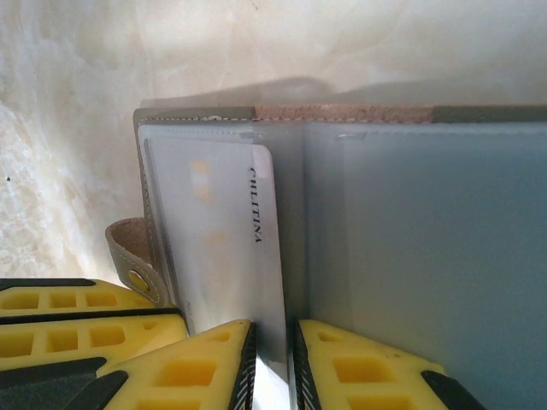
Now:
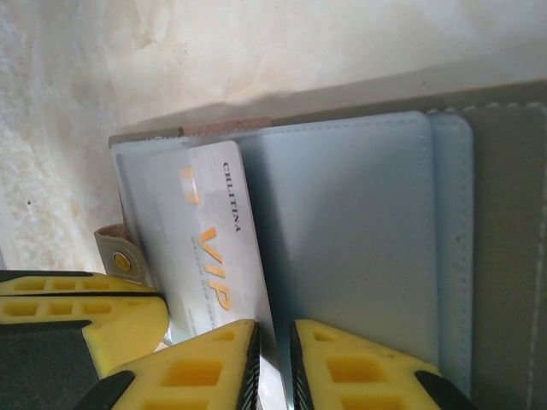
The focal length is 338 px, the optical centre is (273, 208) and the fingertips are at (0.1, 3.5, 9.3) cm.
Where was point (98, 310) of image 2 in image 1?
[110, 340]
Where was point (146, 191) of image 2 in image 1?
[180, 186]
